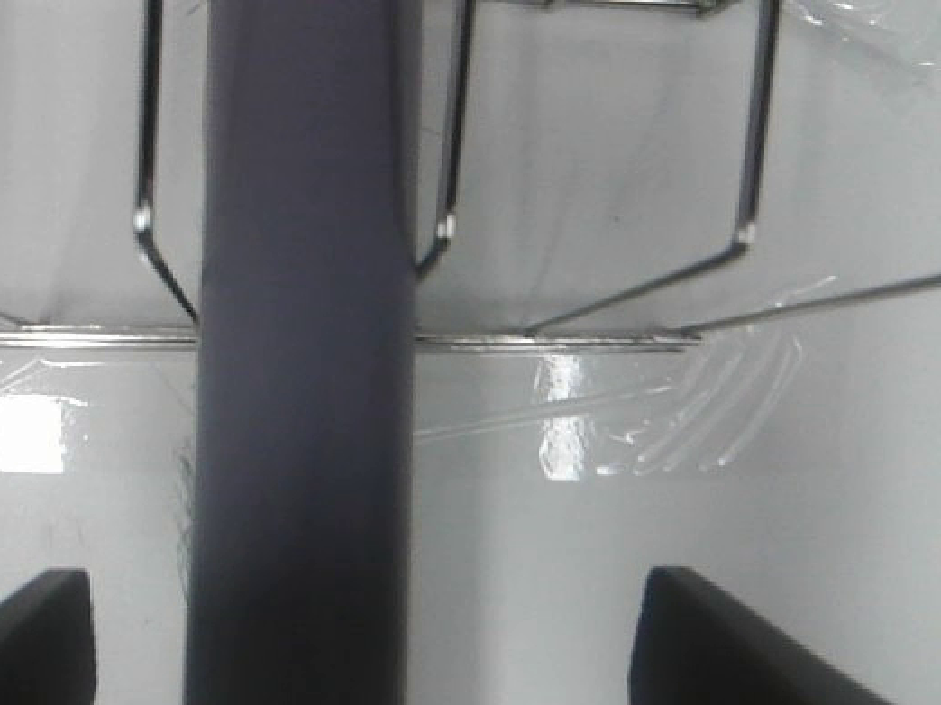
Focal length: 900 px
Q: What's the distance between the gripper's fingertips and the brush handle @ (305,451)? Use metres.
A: That's about 0.032 m.
